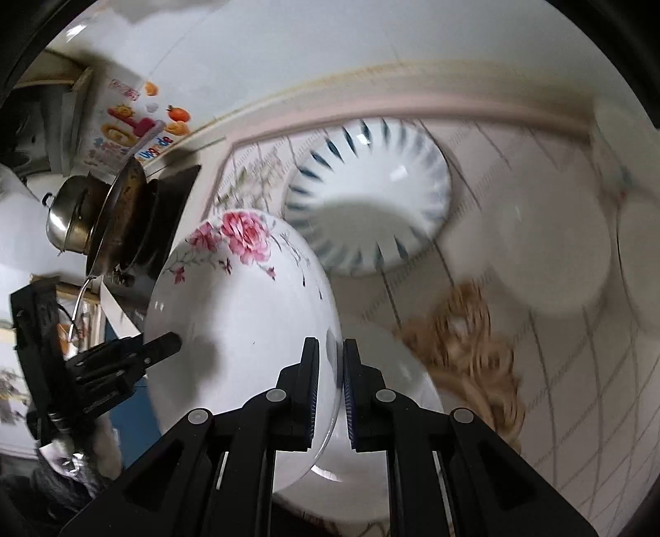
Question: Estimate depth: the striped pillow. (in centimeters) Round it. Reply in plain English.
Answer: I can't find the striped pillow in this picture.

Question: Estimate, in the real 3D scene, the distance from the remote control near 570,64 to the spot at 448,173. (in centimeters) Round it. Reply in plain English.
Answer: This photo doesn't show any remote control.

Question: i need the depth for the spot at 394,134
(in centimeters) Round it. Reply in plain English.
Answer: Roughly 24 cm.

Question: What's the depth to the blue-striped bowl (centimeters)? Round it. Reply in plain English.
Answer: About 27 cm.

